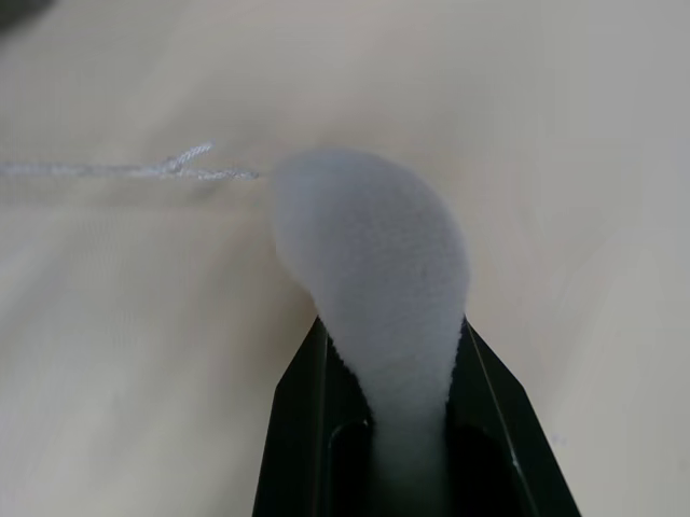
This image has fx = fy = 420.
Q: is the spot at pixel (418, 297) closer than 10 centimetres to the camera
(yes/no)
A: Yes.
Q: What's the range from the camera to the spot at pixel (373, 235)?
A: ~7.0 centimetres.
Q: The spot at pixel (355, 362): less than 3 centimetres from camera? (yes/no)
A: No.
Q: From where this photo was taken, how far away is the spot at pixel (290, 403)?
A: ~5.9 centimetres.
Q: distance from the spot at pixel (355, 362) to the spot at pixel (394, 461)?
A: ~1.5 centimetres.
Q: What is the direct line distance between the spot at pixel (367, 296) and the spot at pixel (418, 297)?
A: ~0.8 centimetres.
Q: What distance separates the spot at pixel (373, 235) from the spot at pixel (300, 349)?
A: ~2.2 centimetres.
